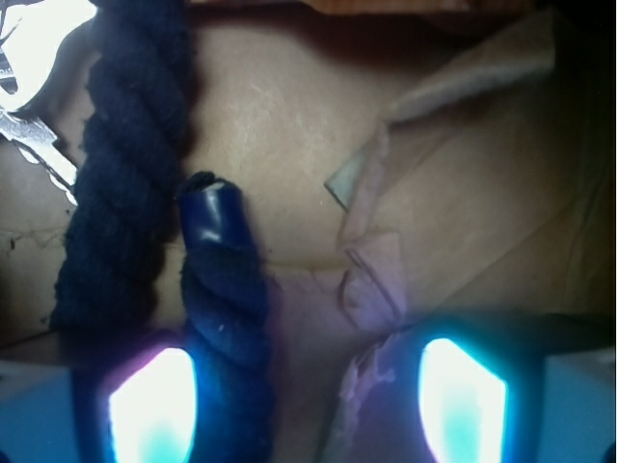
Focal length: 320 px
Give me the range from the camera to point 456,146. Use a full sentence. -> Measured from the camera, point 456,146 is 6.8 cm away.
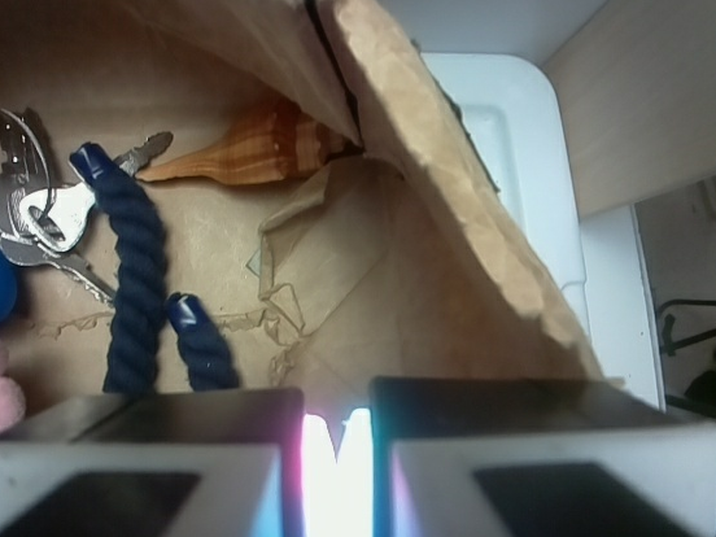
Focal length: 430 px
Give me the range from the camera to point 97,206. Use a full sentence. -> Measured from the camera, point 97,206 is 15.3 cm away.
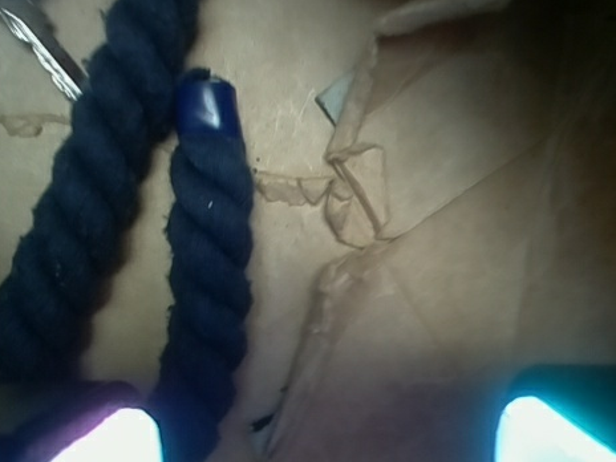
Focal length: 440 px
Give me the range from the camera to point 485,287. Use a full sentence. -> Measured from the camera, point 485,287 is 10.5 cm away.
